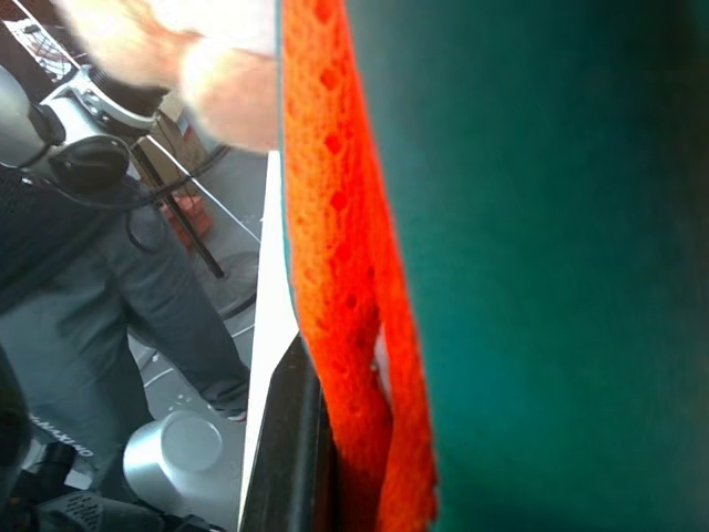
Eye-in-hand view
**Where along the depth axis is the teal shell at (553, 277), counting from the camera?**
0.048 m

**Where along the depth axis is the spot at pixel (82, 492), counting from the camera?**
0.303 m

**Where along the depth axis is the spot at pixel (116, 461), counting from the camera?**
0.378 m

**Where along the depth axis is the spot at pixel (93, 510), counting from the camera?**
0.291 m

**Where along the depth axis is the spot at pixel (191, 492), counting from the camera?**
0.355 m

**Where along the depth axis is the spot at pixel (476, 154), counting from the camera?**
0.047 m

